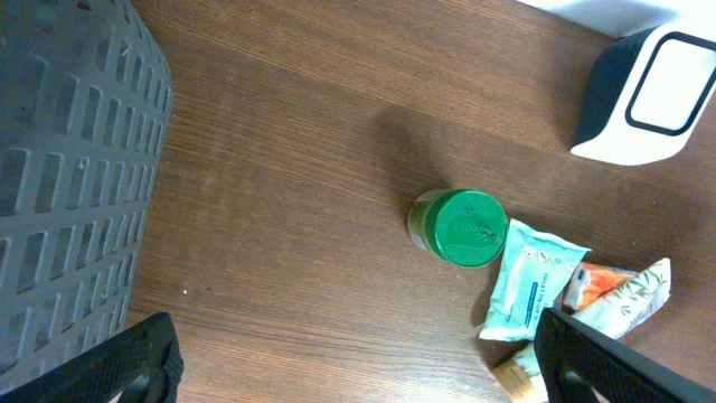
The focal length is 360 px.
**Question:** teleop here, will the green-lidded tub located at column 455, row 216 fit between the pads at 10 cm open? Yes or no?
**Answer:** Yes.

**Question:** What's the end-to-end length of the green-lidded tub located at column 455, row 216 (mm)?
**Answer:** It's about 92 mm long.

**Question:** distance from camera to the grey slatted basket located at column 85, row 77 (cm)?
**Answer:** Its depth is about 17.8 cm.

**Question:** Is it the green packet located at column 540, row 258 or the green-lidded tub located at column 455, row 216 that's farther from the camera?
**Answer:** The green packet, it's more distant.

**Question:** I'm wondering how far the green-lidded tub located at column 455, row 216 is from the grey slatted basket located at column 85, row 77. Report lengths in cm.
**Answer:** Approximately 25.7 cm.

